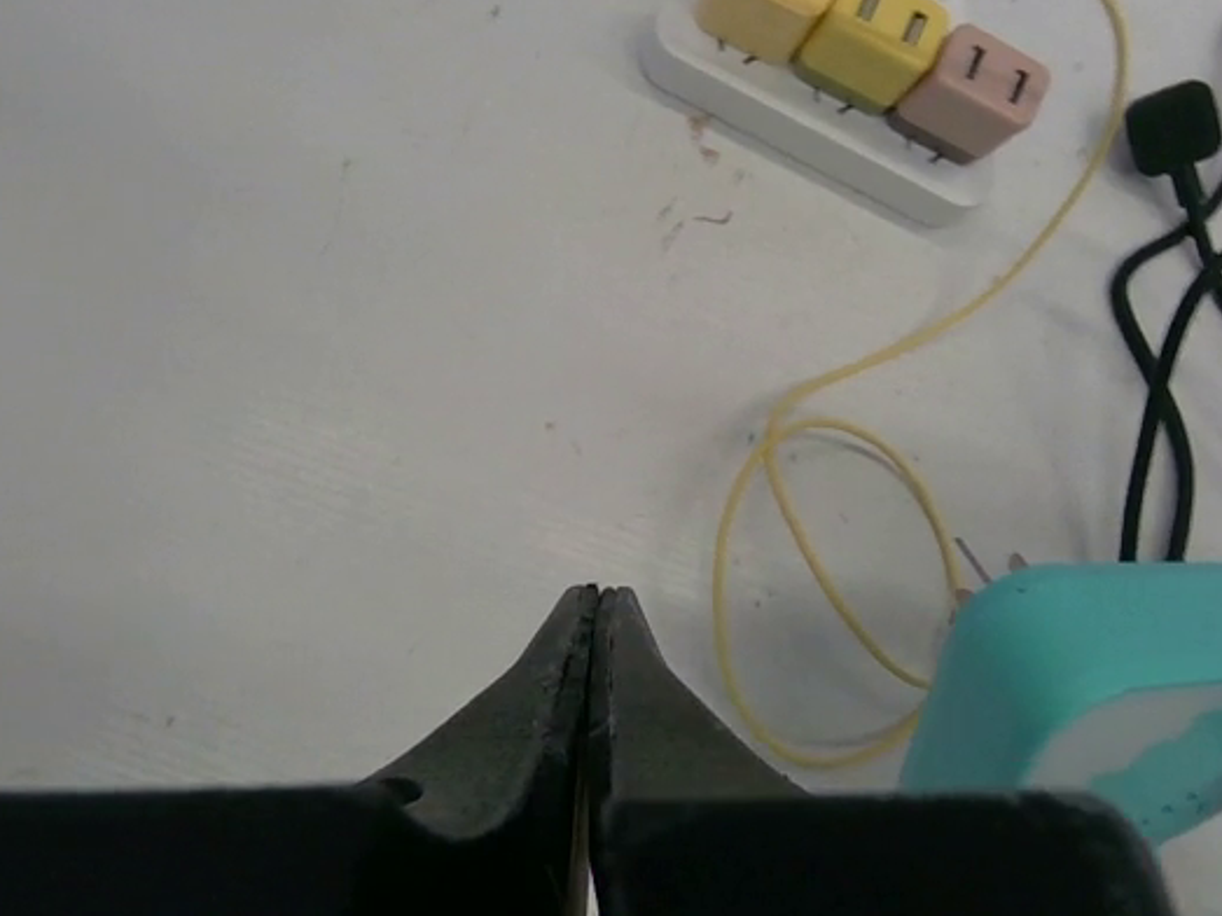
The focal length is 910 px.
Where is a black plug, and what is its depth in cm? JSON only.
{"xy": [1176, 129], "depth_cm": 39.0}
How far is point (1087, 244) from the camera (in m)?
0.41
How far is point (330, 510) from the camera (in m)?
0.31
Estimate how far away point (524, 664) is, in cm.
10.9
